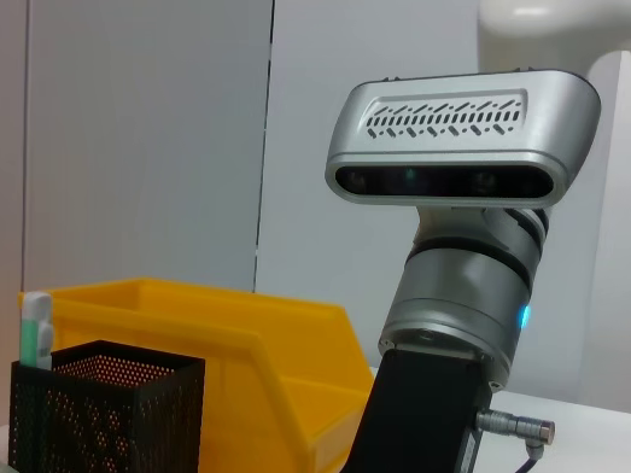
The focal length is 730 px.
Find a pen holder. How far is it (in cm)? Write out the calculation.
Location: (107, 445)
Edge pixels: (8, 457), (198, 465)
Size in pixels = √((198 - 8)² + (465 - 457)²) = 190 px
Physical size ≈ 9.8 cm
Distance from the camera = focal length × physical size / size in pixels = 730 × 9.8 / 190 = 37.7 cm
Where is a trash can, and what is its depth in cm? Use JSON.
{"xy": [252, 373], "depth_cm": 43.1}
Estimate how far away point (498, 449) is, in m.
0.625
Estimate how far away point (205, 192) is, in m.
0.801
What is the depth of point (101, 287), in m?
0.571
